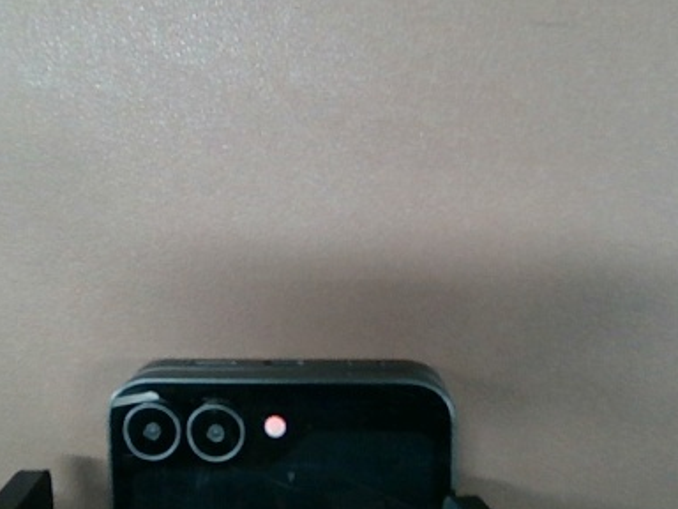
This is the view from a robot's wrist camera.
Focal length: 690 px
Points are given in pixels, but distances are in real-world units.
Distance (the point at 106,159, the point at 175,336) = 4.2 cm
the point at 339,68 → the point at 293,140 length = 1.8 cm
camera-to-point at 537,181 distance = 14.6 cm
